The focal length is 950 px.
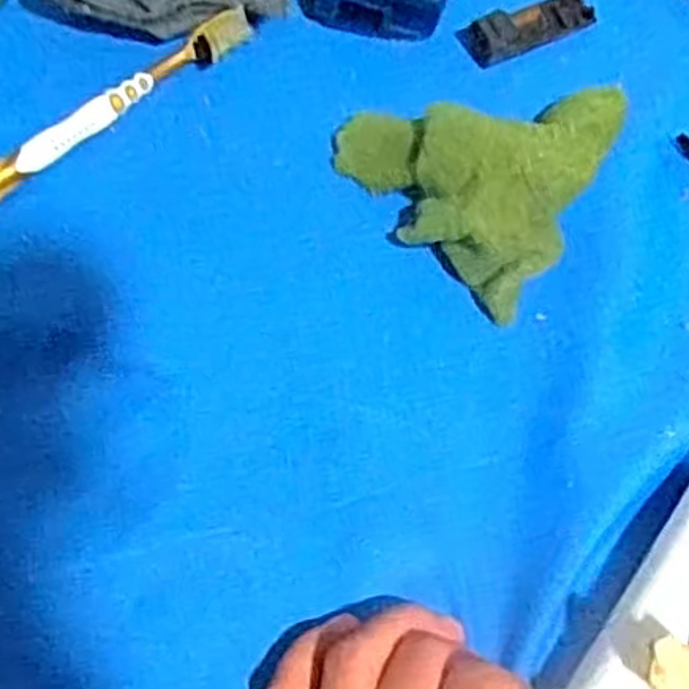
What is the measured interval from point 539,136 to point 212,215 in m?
0.135

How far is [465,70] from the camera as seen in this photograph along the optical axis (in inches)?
17.21

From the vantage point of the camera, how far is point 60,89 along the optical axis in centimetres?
43.6

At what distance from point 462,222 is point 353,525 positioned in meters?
0.120

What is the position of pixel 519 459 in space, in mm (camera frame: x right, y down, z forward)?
(63, 42, 345)

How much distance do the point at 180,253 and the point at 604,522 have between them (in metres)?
0.195

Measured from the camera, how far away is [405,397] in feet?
1.196

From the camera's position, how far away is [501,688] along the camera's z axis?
0.874 feet

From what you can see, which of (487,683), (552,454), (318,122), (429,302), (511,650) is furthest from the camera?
(318,122)

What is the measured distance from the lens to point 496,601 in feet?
1.052

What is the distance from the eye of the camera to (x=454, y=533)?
0.335 m

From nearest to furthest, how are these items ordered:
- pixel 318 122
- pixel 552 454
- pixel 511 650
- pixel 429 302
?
pixel 511 650
pixel 552 454
pixel 429 302
pixel 318 122

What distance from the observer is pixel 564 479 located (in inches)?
13.28

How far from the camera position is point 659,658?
27.6cm

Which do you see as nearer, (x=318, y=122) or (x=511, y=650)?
(x=511, y=650)

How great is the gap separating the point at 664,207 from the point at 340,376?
0.150 meters

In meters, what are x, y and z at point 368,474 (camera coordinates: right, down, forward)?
(0.009, 0.048, 0.349)

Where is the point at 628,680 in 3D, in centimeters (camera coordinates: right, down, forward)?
(8.4, 10.0, 28.0)

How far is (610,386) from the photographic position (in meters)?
0.351

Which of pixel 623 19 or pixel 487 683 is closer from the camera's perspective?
pixel 487 683

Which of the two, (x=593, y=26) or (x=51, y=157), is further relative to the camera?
(x=593, y=26)

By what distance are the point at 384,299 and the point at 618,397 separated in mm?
98

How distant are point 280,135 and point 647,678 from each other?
0.264 metres
